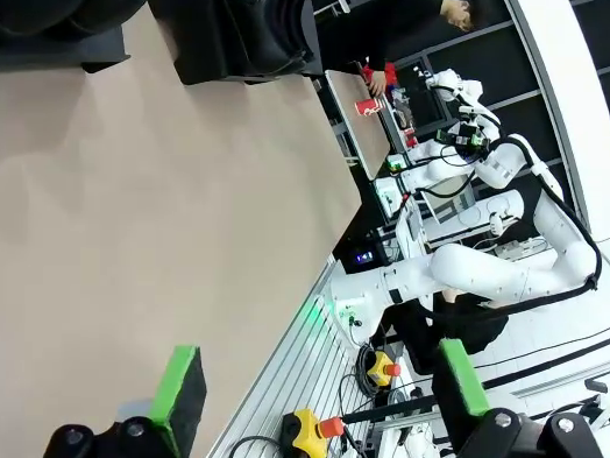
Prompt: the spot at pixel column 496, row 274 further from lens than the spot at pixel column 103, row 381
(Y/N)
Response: Y

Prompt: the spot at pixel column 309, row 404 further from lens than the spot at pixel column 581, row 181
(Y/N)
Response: N

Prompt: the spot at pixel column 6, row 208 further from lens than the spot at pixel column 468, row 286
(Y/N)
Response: N

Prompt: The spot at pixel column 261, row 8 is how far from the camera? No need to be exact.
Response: approximately 20 inches

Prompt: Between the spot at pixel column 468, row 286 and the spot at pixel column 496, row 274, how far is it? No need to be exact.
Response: approximately 3 inches

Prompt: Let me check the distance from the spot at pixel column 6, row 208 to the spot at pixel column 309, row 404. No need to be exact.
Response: approximately 29 inches

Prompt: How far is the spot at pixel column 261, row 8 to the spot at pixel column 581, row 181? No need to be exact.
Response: approximately 182 inches

